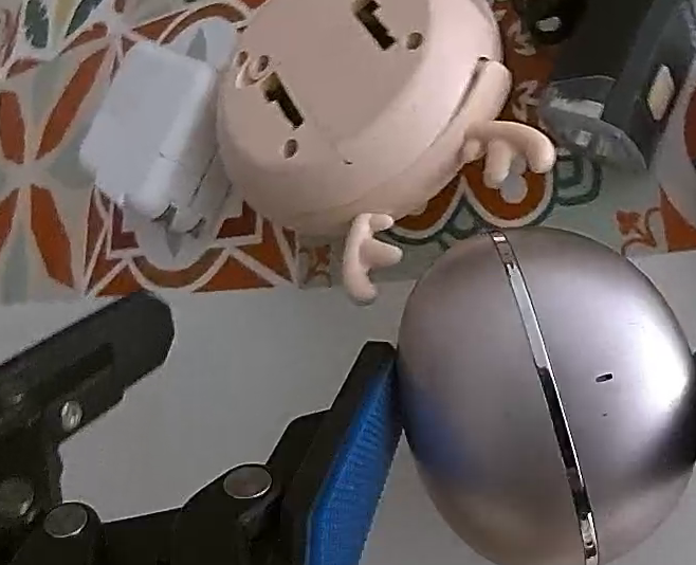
**If you measured straight from the surface at (x=605, y=230) to the surface at (x=450, y=547) with a ruler, what would you get?**
8.0 centimeters

**Could you estimate how far the surface at (x=489, y=119) is from the camera?**
12.1 centimeters

**What's the depth to the surface at (x=450, y=547)?**
13.9 centimeters

**Which one's nearer, the surface at (x=381, y=483) or the surface at (x=522, y=113)?**
the surface at (x=381, y=483)

**i need the depth for the surface at (x=337, y=10)**
13.2 centimeters

**how far the surface at (x=381, y=483) from the surface at (x=399, y=369)**
2.0 centimeters

